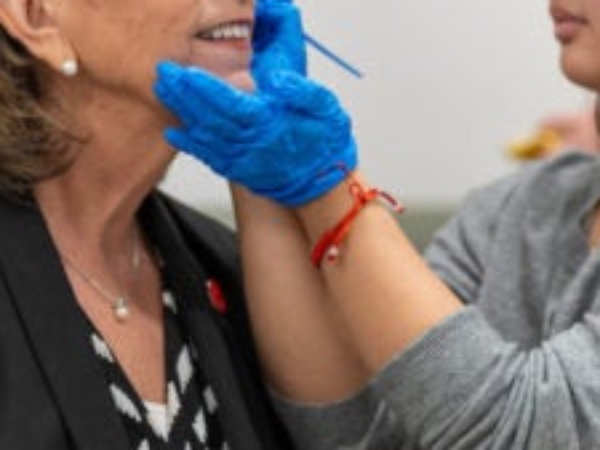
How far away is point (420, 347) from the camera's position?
1.81 m

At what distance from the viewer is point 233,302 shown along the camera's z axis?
2053mm

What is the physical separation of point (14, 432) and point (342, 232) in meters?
0.35

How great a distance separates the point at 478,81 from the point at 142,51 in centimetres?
171

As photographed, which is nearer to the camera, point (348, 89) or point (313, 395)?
point (313, 395)

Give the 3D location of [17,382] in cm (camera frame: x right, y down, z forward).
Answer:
(-22, 12, 171)

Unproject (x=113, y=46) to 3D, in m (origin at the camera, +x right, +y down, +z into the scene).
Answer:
(-0.16, -0.15, 1.85)

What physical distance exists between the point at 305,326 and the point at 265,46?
0.87 ft

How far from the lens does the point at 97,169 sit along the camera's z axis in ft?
6.19

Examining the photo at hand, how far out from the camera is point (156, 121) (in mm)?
1885

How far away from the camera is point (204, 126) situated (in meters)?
1.84

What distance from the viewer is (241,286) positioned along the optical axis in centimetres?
206

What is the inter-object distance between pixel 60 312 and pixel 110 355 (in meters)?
0.08

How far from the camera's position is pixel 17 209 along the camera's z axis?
1805 millimetres

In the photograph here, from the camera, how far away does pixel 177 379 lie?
190 centimetres

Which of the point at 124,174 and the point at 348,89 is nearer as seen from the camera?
the point at 124,174

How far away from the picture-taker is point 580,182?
7.03 ft

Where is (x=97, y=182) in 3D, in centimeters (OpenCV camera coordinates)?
(-18, -4, 189)

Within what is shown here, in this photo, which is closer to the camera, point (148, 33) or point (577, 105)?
point (148, 33)

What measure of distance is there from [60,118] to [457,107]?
1706 millimetres

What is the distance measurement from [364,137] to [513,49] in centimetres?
30
